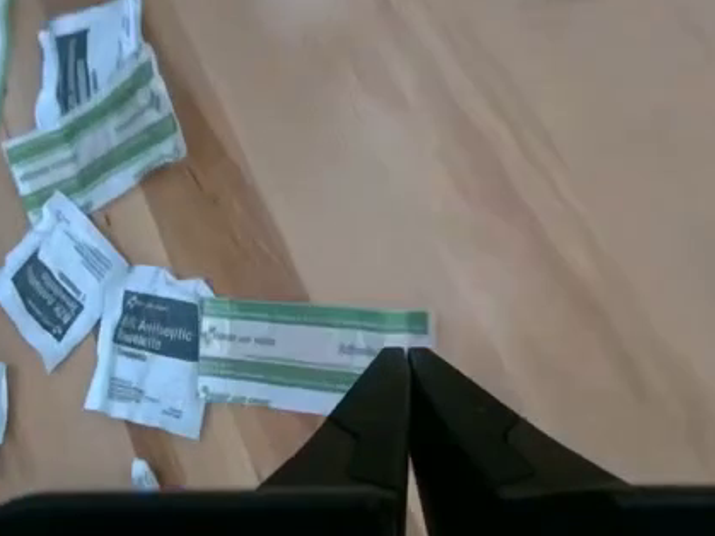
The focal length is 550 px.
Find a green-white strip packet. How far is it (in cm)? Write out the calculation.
Position in the image: (287, 352)
Opposite edges: (311, 411), (318, 306)
Size in pixels = sqrt((318 - 311)^2 + (411 - 306)^2) = 105 px
Real size: about 3.4 cm
Depth = focal length * real size / size in pixels = 550 * 3.4 / 105 = 17.8 cm
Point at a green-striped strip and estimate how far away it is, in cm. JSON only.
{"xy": [377, 321], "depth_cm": 17.2}
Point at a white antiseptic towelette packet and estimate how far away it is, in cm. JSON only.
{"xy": [48, 284], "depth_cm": 21.6}
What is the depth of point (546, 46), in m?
0.161
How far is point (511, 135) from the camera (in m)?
0.162
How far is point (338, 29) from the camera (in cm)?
18.4
